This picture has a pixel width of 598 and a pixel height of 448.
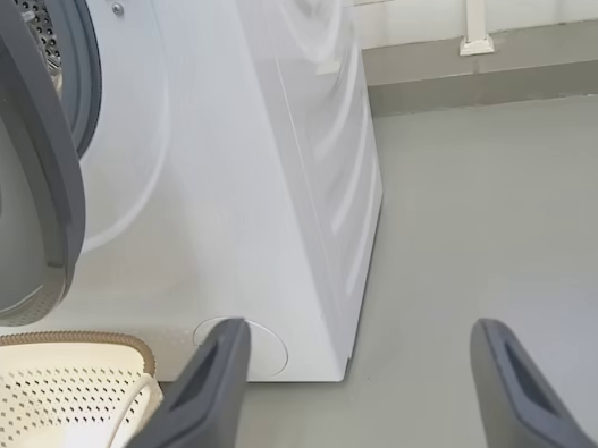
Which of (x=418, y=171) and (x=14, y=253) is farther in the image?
(x=418, y=171)

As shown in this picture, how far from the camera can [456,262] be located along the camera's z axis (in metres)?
0.764

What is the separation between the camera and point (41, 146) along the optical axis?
0.354 meters

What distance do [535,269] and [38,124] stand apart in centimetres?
60.9

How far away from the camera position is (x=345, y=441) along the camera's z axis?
0.572 m

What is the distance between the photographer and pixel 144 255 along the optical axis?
1.842ft

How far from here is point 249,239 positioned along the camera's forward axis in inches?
20.48

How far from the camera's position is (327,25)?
2.038 ft

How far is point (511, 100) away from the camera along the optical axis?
111.7 cm

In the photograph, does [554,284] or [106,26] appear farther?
[554,284]

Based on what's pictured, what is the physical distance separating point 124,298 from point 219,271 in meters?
0.125

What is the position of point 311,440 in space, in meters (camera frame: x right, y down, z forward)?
(0.014, 0.232, 0.586)

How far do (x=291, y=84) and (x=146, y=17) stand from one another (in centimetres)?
13.1

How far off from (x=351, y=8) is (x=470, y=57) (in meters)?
0.517

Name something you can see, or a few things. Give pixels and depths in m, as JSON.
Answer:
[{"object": "grey gasket", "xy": [76, 65], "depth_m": 0.469}]

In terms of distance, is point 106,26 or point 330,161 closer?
point 106,26

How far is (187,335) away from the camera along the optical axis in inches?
24.47

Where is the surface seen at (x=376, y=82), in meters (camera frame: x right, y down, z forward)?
(0.162, -0.296, 1.160)
